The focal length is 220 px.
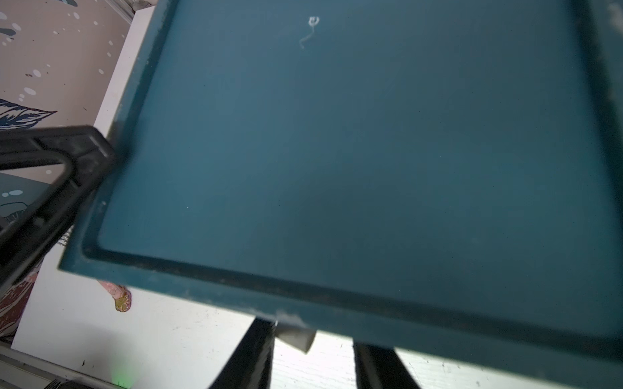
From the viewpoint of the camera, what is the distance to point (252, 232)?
72 millimetres

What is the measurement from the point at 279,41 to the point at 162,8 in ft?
0.226

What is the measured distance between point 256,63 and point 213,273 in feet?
0.250

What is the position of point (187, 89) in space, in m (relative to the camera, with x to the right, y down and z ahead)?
(-0.053, -0.042, 0.095)

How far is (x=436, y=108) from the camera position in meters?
0.070

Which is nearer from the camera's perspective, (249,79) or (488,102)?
(488,102)

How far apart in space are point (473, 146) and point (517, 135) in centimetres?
1.1

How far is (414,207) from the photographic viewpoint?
64 millimetres

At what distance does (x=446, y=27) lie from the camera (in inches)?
2.97

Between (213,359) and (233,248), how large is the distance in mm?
298

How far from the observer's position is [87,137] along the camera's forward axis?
0.249 feet

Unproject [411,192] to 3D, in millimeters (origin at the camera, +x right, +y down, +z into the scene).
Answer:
(29, -1, 65)

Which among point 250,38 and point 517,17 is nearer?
point 517,17

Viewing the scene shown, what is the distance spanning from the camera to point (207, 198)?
79mm

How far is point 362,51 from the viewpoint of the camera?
0.081 m

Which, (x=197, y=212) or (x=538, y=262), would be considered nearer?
(x=538, y=262)

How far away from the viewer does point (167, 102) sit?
0.315 feet

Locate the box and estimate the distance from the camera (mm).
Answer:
[336,148], 75 mm
